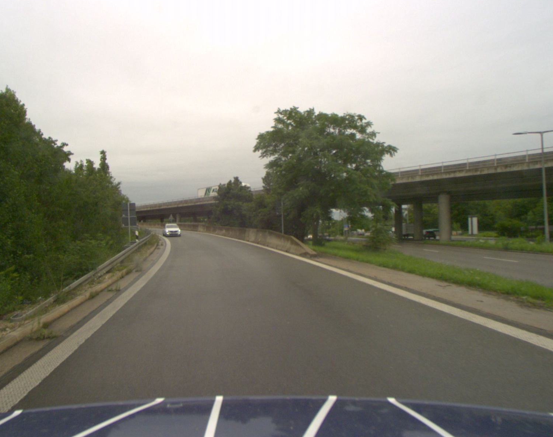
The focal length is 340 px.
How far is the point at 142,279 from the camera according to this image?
10.1 metres

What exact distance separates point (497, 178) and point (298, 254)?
33365 millimetres

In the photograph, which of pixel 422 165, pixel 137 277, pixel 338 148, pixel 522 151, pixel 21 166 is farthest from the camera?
pixel 422 165

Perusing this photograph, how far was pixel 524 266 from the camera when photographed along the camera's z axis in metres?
16.8

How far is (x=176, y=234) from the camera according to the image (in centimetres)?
3639

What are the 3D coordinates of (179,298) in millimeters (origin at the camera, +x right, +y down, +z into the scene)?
(-2315, 1872, 7554)

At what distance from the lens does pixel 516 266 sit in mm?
16908

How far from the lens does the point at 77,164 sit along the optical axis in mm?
14376

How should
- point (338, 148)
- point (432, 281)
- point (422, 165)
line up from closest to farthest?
1. point (432, 281)
2. point (338, 148)
3. point (422, 165)

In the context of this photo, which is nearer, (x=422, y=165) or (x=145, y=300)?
(x=145, y=300)

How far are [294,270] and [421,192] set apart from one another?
126 ft

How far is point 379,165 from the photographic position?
839 inches

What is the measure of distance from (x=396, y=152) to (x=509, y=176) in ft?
80.5

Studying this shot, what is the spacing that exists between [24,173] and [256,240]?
1799 cm

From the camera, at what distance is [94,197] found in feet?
50.2

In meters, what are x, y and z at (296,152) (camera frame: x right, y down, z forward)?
(1.06, -4.21, 22.43)

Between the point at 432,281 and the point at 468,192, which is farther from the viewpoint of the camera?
the point at 468,192

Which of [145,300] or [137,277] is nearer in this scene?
[145,300]

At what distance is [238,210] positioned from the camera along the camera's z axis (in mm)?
42167

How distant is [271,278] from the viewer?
32.8 feet

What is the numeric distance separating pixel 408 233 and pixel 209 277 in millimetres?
69992

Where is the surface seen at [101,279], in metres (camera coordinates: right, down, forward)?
(-4.74, 1.64, 8.31)

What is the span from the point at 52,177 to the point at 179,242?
60.9 feet
